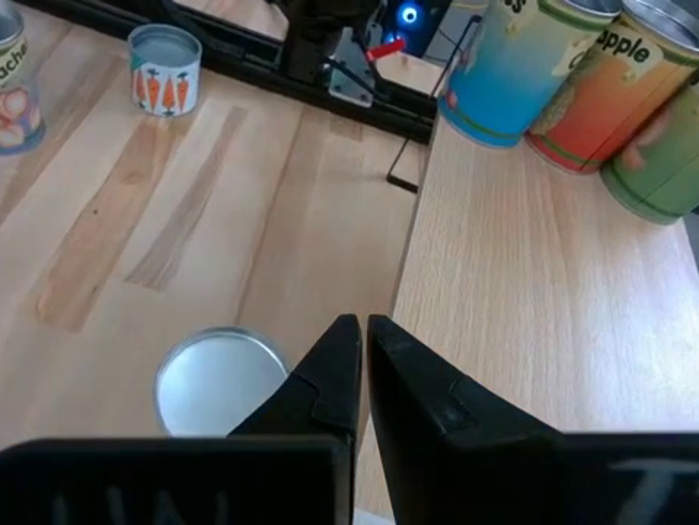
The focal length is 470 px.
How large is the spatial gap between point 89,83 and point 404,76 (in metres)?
0.373

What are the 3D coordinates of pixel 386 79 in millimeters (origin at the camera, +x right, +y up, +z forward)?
(44, 221, 576)

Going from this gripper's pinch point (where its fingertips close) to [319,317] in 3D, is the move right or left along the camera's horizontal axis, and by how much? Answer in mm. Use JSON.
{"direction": "left", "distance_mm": 29}

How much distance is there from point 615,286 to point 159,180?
35.5cm

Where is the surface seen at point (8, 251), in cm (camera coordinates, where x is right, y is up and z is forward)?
(-24.4, 0.8, 32.4)

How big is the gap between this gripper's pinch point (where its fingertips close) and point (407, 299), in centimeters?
12.2

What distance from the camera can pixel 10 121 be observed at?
13.83 inches

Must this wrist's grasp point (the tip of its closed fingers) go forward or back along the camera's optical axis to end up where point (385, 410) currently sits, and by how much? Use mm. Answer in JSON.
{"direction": "back", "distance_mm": 23}

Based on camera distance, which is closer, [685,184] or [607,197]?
[685,184]

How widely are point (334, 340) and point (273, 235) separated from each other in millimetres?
330

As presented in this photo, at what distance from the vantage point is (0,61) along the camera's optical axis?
0.314 metres

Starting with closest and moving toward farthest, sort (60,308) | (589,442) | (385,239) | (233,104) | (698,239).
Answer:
(589,442) < (60,308) < (385,239) < (233,104) < (698,239)

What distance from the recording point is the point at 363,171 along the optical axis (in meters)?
0.500

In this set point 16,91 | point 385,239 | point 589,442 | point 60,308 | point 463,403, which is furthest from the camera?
point 385,239

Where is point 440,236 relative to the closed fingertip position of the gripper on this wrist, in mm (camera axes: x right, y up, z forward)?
(44, 33, 153)

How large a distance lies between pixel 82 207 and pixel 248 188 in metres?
0.139

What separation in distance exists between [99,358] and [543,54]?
0.334 meters

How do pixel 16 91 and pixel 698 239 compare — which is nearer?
pixel 16 91

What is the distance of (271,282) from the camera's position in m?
0.383

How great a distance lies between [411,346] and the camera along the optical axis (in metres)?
0.088

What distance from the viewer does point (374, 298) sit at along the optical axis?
0.408 meters

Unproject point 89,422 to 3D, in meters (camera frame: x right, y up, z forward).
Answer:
(-0.159, -0.098, 0.281)

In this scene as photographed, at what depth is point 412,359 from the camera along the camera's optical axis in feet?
0.268

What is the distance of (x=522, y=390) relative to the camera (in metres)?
0.221

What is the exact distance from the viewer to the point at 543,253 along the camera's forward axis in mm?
284

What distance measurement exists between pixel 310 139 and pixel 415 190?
0.124m

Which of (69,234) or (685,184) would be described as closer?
(685,184)
